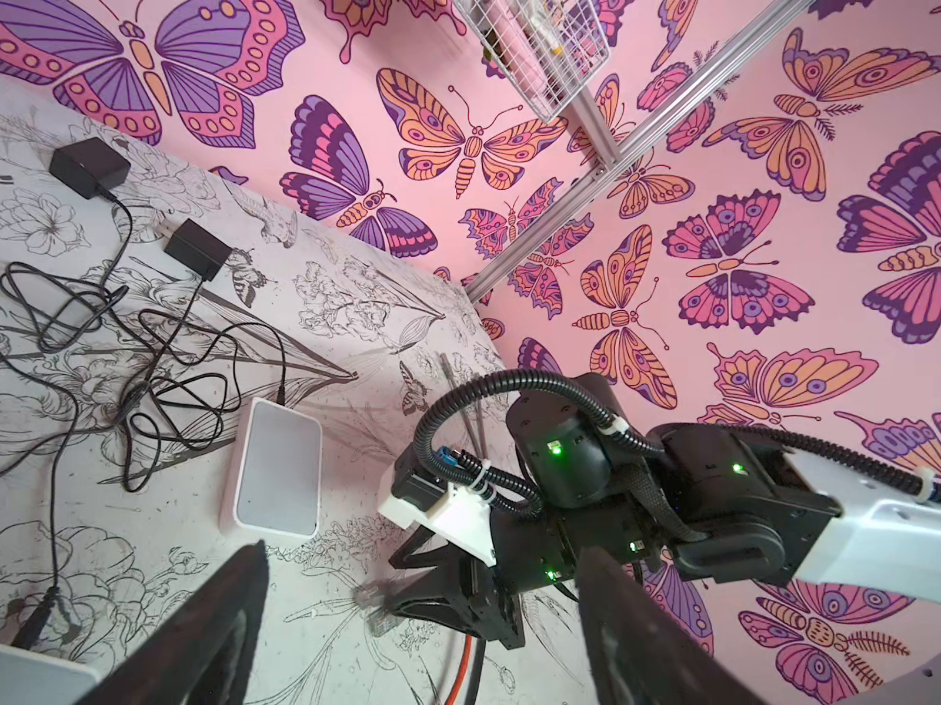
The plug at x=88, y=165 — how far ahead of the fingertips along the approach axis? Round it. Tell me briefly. Still 32 centimetres.
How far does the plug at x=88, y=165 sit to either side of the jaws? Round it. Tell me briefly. Roughly 28 centimetres left for the plug at x=88, y=165.
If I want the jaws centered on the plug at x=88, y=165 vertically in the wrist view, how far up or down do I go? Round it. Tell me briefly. Move 6 centimetres up.
